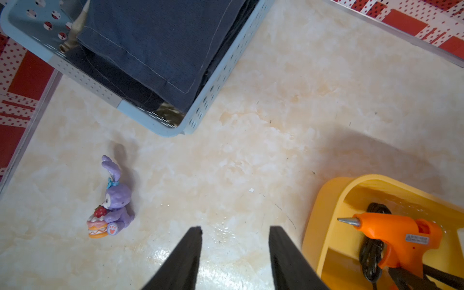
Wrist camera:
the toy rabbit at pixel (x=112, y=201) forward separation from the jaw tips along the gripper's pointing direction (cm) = 9
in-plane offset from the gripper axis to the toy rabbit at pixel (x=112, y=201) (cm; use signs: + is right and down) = -15, 6
